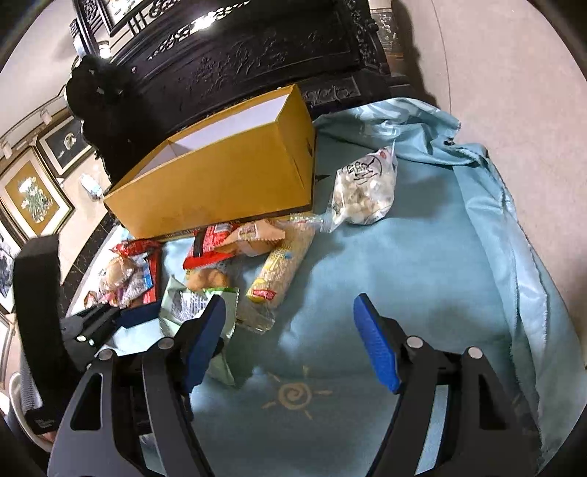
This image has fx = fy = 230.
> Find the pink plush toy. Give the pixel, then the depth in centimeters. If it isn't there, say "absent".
absent
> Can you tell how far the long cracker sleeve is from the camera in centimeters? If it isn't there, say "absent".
19.8 centimeters
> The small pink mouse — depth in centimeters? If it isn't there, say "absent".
absent
